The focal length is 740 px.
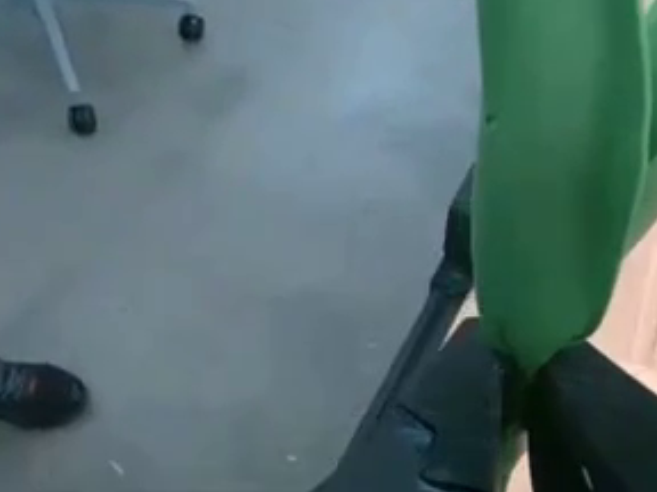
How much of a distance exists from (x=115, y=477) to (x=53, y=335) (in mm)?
303

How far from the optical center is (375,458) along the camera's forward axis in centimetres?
6.6

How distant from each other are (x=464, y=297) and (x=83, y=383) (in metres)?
1.057

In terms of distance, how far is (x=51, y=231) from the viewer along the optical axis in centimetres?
156.8

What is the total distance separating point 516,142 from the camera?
9.3cm

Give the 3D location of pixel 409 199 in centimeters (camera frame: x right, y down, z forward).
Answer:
(17.8, -10.1, 158.6)

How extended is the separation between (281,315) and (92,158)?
0.583 metres

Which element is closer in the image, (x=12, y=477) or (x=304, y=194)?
(x=12, y=477)

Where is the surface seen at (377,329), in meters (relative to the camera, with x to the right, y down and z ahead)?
(0.097, 0.156, 1.404)

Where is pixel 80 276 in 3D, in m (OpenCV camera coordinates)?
(-0.459, 0.057, 1.498)

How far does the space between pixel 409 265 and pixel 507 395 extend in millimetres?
1409

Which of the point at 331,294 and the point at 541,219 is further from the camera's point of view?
the point at 331,294

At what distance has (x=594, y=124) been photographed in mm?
90

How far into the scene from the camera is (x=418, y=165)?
1.644 meters

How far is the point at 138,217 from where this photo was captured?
5.185 ft

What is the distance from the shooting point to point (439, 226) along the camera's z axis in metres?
1.541

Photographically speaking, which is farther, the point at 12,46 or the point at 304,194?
the point at 12,46

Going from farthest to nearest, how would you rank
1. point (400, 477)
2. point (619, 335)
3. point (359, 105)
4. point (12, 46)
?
point (12, 46)
point (359, 105)
point (619, 335)
point (400, 477)

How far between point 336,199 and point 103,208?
0.470 meters

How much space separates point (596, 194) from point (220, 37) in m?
1.935

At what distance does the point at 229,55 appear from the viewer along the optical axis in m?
1.884

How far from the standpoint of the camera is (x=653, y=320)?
0.418 meters

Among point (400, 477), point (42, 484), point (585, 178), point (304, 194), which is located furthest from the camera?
point (304, 194)
